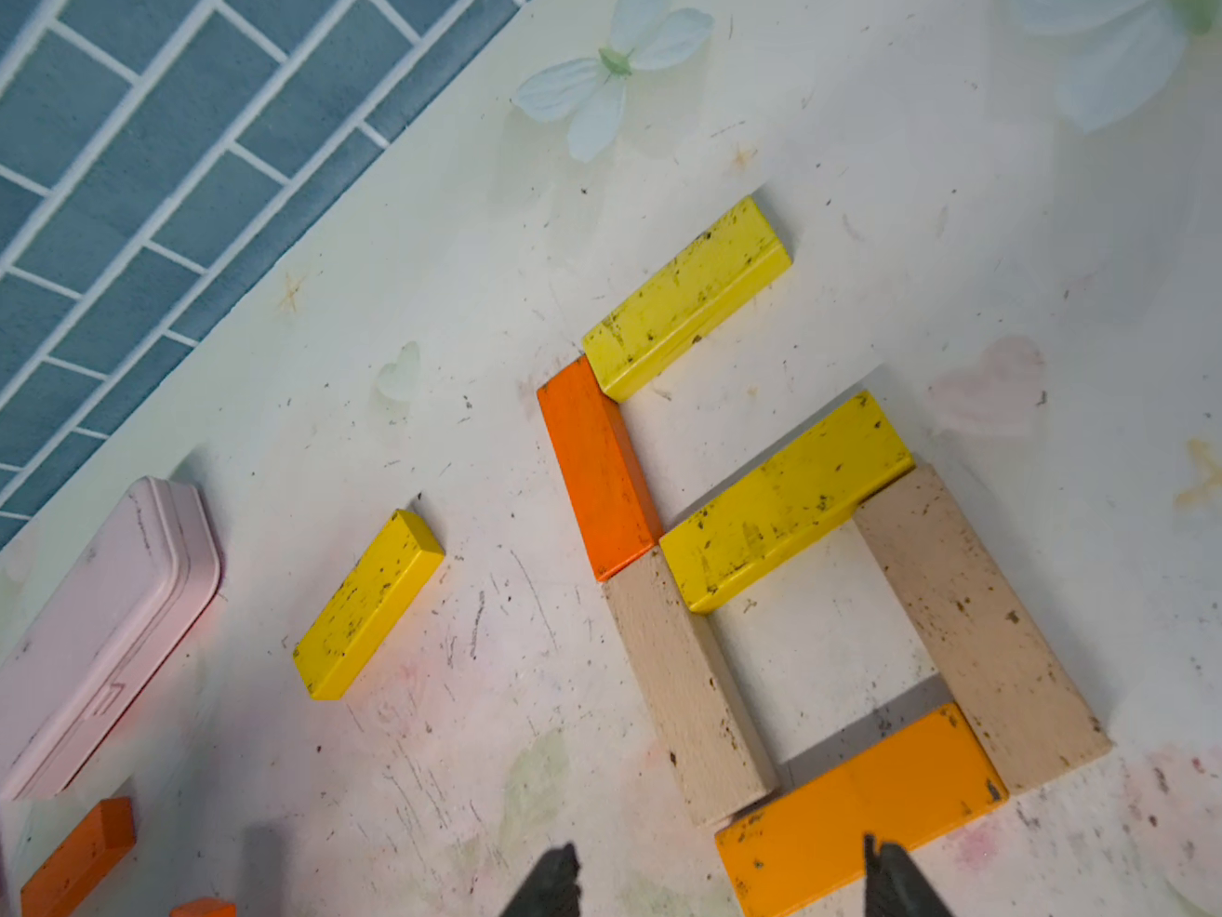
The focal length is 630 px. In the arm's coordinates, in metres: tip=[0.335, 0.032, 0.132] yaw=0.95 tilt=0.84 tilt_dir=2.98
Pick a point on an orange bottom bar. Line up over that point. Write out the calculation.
Orange bottom bar: at (857, 815)
Spot straight below the gripper: (868, 790)
Gap right in the image ≈ -0.003 m
Gap up in the image ≈ -0.007 m
Image right, in the arm's axes = (cos(yaw), sin(yaw)) = (cos(0.95), sin(0.95)) = (0.582, 0.813)
Image up, in the arm's axes = (-sin(yaw), cos(yaw)) = (-0.813, 0.582)
Move = gap right × image right + gap up × image up = -0.003 × (0.582, 0.813) + (-0.007) × (-0.813, 0.582) = (0.004, -0.007) m
Target = tip + move = (0.335, 0.032) + (0.004, -0.007) = (0.339, 0.025) m
Length of the move = √(0.004² + (-0.007)²) = 0.008 m
Lined up before the move (within 0.02 m)? 0.008 < 0.02, so yes
